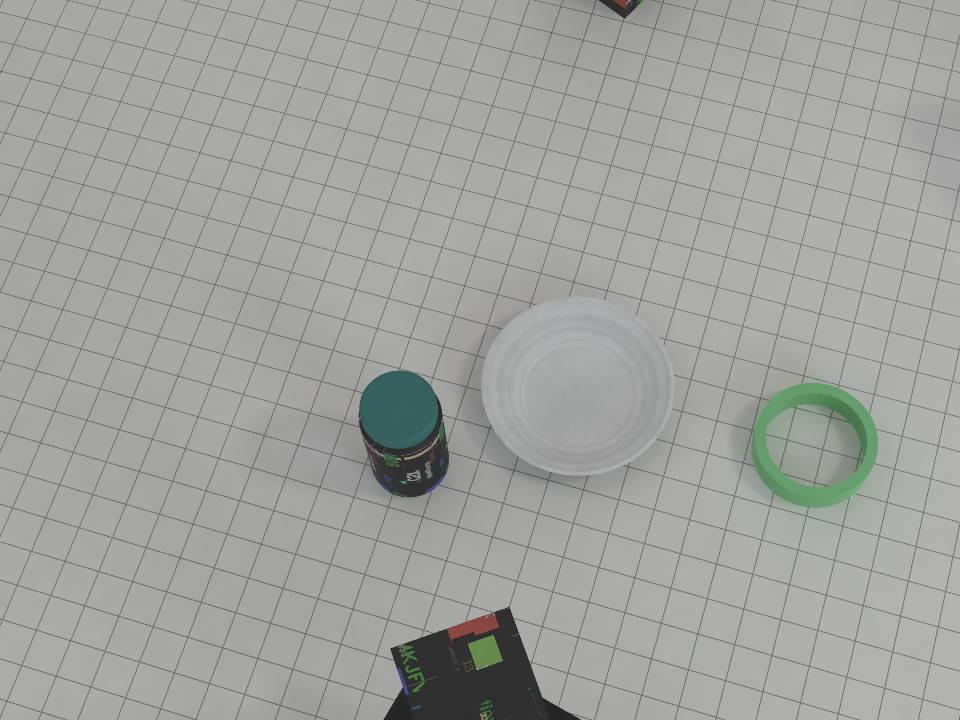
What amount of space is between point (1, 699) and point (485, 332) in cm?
46.0

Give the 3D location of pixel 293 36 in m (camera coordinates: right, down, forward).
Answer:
(-0.161, -0.279, 1.477)

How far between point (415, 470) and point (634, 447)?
0.172m

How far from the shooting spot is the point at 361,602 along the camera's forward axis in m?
1.279

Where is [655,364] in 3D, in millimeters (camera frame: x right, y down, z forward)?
(136, 3, 1325)

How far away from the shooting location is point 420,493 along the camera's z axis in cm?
129.9

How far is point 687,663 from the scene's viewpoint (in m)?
1.252

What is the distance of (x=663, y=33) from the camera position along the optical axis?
4.803ft

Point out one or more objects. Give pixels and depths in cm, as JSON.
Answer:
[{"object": "jar", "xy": [404, 433], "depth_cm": 120.1}, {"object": "plate", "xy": [578, 386], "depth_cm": 133.6}]

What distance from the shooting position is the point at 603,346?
4.418 feet

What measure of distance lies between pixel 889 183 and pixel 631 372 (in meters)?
0.273

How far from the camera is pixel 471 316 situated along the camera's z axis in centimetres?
136.7

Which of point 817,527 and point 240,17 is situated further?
point 240,17

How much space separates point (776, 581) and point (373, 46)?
57.0 centimetres

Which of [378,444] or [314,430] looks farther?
[314,430]

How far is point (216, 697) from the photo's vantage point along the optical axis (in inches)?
49.41

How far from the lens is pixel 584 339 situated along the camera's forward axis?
4.425ft

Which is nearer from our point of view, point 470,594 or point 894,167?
point 470,594
